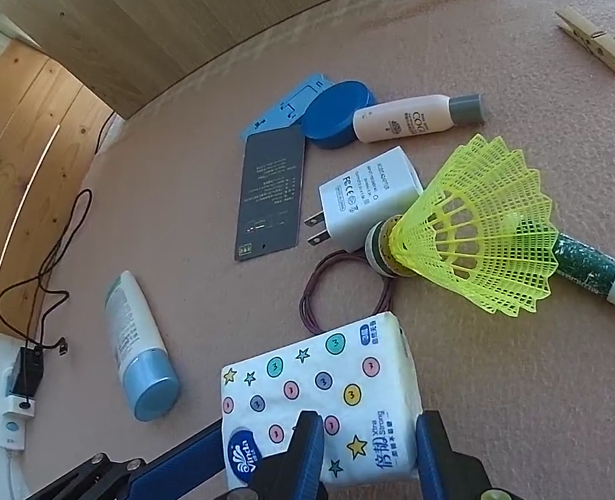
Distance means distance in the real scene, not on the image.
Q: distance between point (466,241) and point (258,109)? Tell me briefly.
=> Roughly 224mm.
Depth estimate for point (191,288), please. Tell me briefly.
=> Estimated at 261mm.
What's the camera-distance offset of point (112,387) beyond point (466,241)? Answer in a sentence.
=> Point (112,387) sits 153mm further back.
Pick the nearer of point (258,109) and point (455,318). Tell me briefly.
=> Point (455,318).
